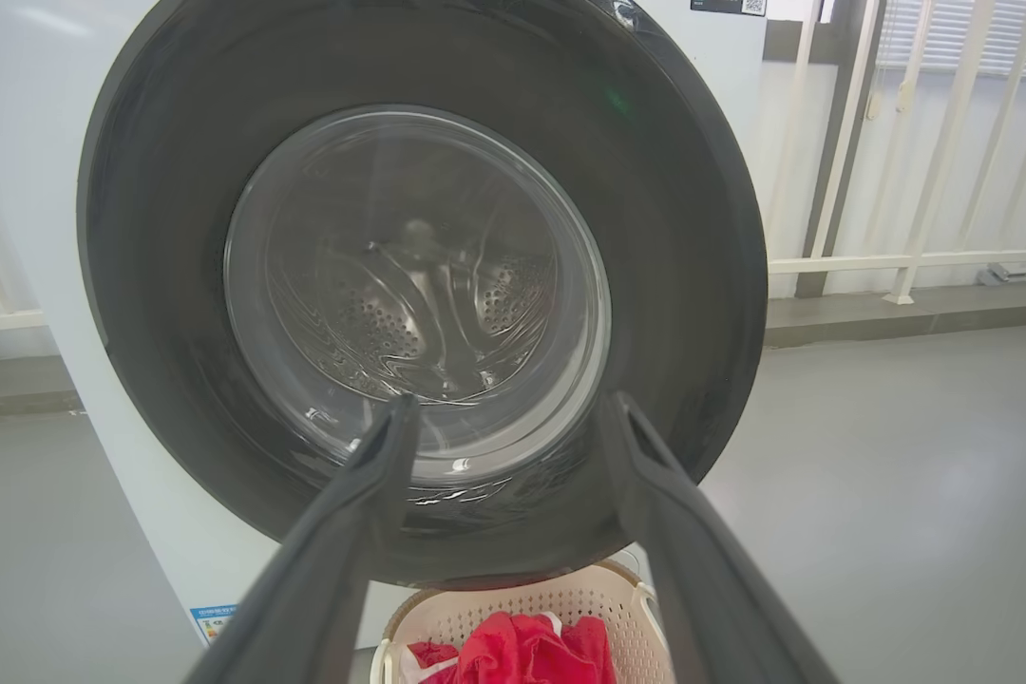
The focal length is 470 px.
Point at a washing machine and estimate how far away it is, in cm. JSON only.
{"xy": [354, 202], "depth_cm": 36.7}
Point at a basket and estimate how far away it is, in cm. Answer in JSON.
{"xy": [439, 616], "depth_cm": 48.7}
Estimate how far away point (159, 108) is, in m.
0.281
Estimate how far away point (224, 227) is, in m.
0.337
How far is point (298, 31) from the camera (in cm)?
27.6
